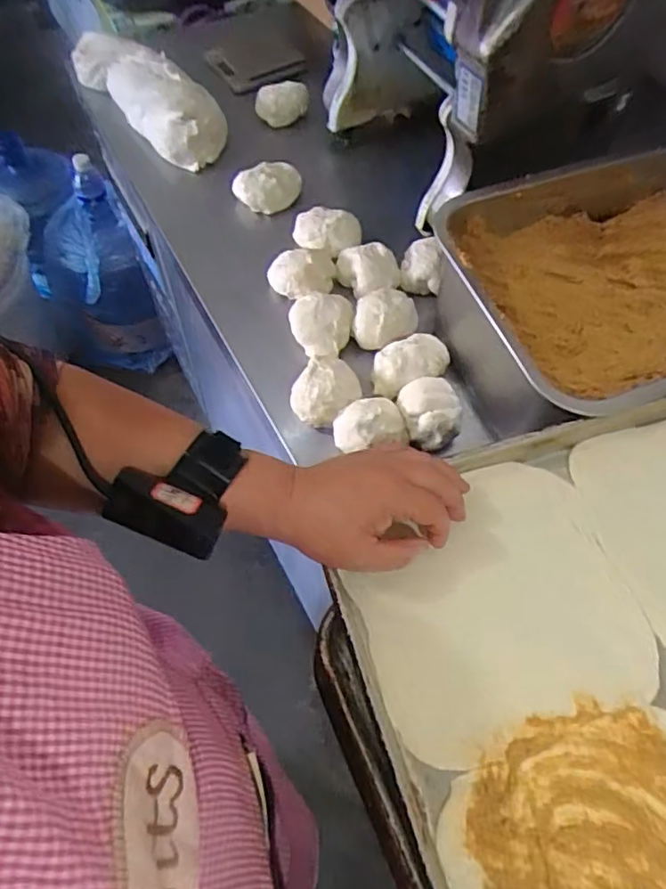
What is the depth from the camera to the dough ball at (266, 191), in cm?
78.0
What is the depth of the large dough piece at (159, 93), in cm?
84.2
